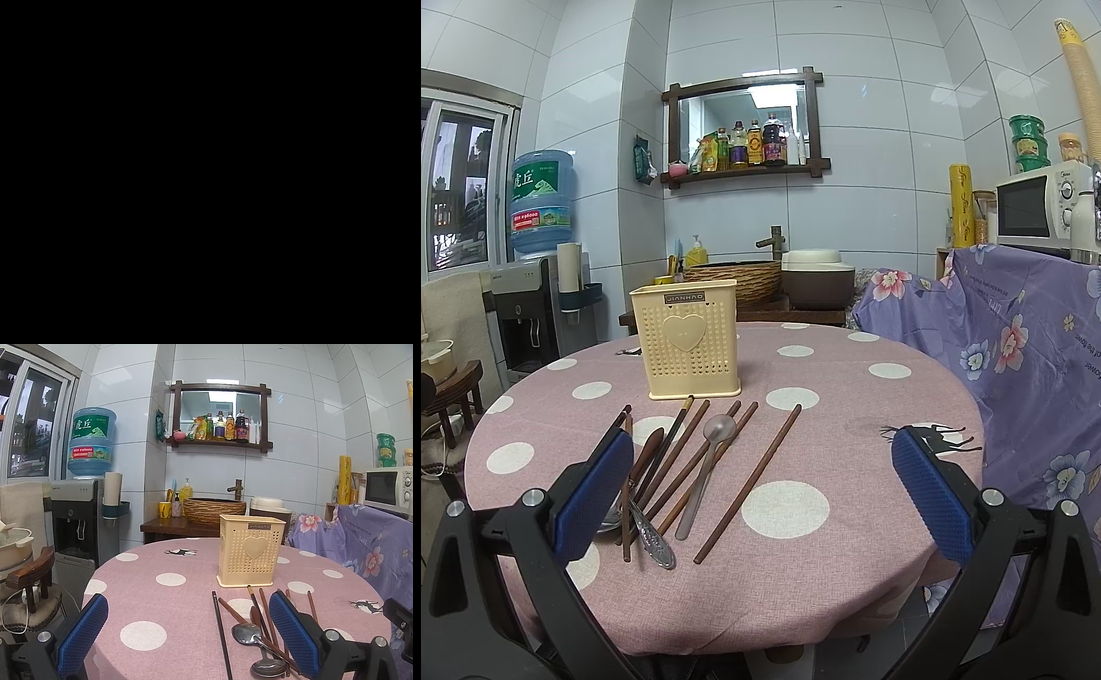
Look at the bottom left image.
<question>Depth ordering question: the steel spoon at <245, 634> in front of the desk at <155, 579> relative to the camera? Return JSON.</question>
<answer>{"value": true}</answer>
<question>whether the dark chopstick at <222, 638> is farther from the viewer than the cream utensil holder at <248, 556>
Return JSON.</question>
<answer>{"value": false}</answer>
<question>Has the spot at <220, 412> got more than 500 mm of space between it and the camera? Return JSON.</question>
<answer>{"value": true}</answer>
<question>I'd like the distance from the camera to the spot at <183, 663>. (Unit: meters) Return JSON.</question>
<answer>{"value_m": 0.202}</answer>
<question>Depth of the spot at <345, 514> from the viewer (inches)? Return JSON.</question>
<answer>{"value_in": 44.3}</answer>
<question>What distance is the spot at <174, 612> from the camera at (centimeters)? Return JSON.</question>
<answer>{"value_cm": 31.9}</answer>
